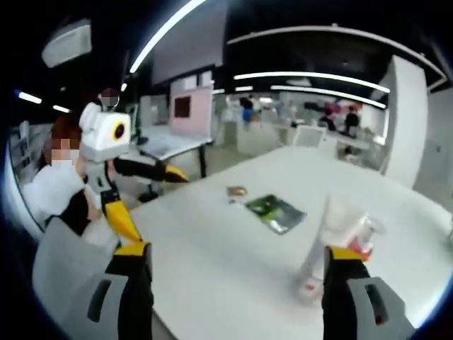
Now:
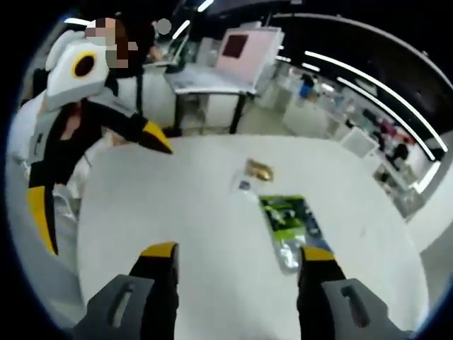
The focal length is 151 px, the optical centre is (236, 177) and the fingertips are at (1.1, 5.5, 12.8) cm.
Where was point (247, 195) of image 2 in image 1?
[236, 206]
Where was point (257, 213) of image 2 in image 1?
[246, 213]
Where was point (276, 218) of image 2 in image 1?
[259, 210]
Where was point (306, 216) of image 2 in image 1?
[278, 202]
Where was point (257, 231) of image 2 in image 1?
[251, 221]
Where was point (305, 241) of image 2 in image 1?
[285, 215]
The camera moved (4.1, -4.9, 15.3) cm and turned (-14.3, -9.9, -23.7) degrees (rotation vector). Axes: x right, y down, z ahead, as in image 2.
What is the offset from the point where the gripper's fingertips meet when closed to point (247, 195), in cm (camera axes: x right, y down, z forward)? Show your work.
In image 1: (236, 206)
Lens distortion: small
With the camera's turn undone = (236, 206) rotated by (14.3, 9.9, 23.7) degrees = (258, 172)
Parallax in y = 172 − 195 = -23 px
Pixels from centre = 172 − 177 = -5 px
Depth = (focal length × move down − pixels from centre × move ahead) / parallax = (151 × (-4.9) − (-5) × 15.3) / (-23) = (-739.9 − (-76.5)) / (-23) = -663.4 / (-23) = 28.8 cm
Right of the camera = (x − centre x) × depth / focal length = (247 − 236) × 28.8 / 151 = 2.1 cm
Down from the camera = (y − centre y) × depth / focal length = (195 − 177) × 28.8 / 151 = 3.4 cm
From the fingertips = (right, down, depth) − fingertips = (2.1, 3.4, 28.8) − (1.1, 5.5, 12.8) = (1.0, -2.1, 16.0) cm
If I closed now, would that point be between the fingertips? no
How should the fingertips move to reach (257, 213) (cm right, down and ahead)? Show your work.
In image 1: (246, 213)
Lens distortion: small
With the camera's turn undone = (246, 213) rotated by (14.3, 9.9, 23.7) degrees = (264, 182)
Parallax in y = 182 − 213 = -31 px
Pixels from centre = 182 − 177 = 5 px
Depth = (focal length × move down − pixels from centre × move ahead) / parallax = (151 × (-4.9) − 5 × 15.3) / (-31) = (-739.9 − 76.5) / (-31) = -816.4 / (-31) = 26.3 cm
Right of the camera ≈ 3.8 cm
Down from the camera ≈ 6.4 cm
From the fingertips = (right, down, depth) − fingertips = (3.8, 6.4, 26.3) − (1.1, 5.5, 12.8) = (2.7, 0.9, 13.5) cm
If I closed now, would that point be between the fingertips? no
